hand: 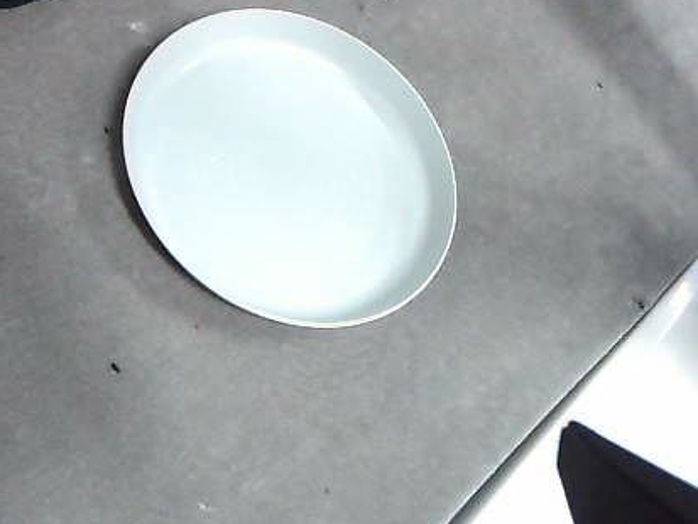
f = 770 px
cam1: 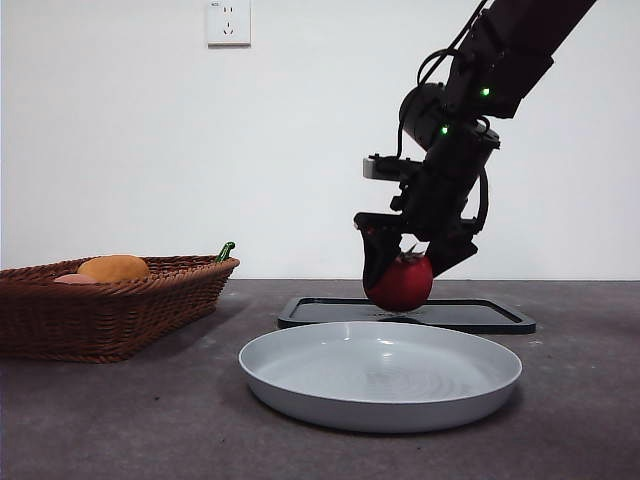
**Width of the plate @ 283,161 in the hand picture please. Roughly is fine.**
about 19 cm

